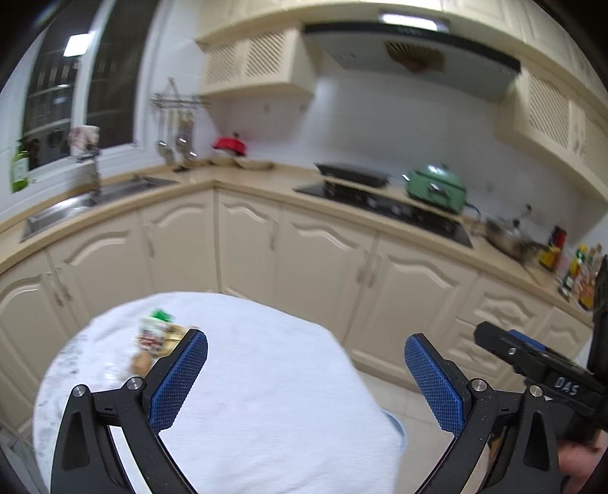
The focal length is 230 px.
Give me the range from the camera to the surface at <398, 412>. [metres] around 0.970 metres
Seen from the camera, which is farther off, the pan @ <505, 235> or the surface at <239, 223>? the surface at <239, 223>
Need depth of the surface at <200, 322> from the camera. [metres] around 0.415 metres
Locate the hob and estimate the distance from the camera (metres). <380, 206>, 0.975 metres
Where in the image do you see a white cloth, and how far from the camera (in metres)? <265, 380>, 0.339 metres
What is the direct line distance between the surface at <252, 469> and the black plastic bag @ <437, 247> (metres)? This photo doesn't show any black plastic bag.
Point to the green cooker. <435, 188>
